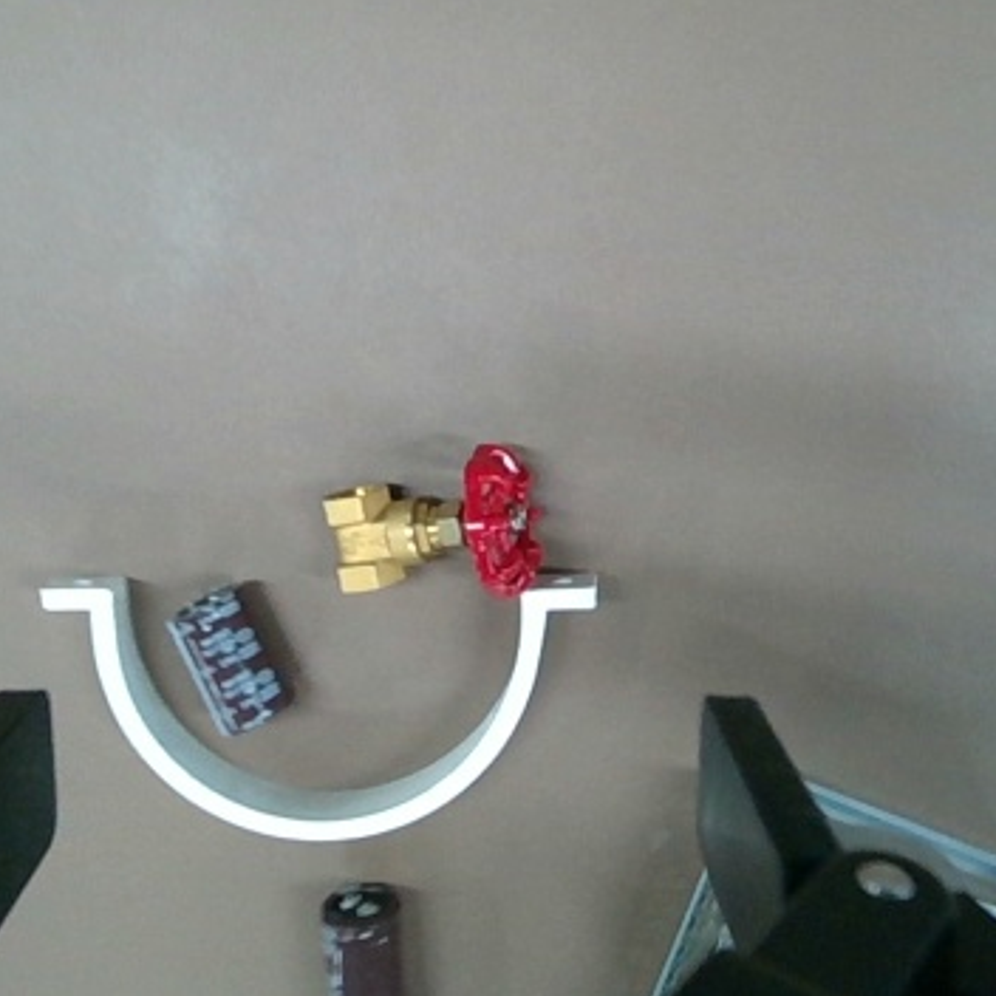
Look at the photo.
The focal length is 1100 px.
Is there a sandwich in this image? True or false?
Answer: False
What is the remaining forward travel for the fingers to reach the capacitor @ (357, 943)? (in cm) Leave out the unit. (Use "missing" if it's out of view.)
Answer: 20.9
